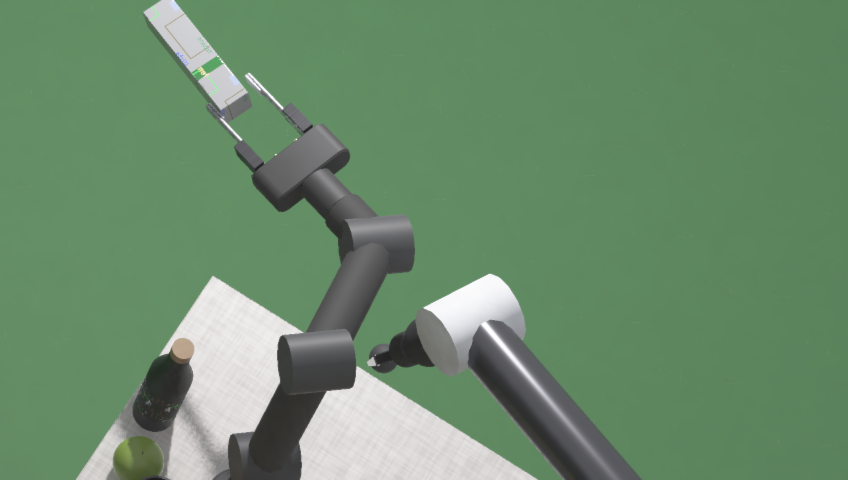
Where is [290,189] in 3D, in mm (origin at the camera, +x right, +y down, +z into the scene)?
(-172, -65, 4661)

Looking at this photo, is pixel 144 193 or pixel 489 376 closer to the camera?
pixel 489 376

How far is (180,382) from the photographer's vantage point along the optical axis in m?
4.804

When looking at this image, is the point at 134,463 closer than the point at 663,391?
Yes

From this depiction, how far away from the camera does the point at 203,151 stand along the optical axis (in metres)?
6.142

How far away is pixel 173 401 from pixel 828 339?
1.775 m

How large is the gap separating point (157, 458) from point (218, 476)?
0.301 feet

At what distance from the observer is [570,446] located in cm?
440.4

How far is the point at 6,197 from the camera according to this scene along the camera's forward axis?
6021 mm

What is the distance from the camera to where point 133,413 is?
16.203 ft

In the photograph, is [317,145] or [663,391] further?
[663,391]

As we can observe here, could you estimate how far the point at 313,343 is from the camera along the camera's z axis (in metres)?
4.426

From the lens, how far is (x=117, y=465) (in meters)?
4.859

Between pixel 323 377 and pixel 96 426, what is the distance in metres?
1.531

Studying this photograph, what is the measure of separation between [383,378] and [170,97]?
611mm

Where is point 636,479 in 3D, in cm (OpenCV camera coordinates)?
(25.7, 29.0, 437.3)

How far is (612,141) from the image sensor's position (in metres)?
6.338
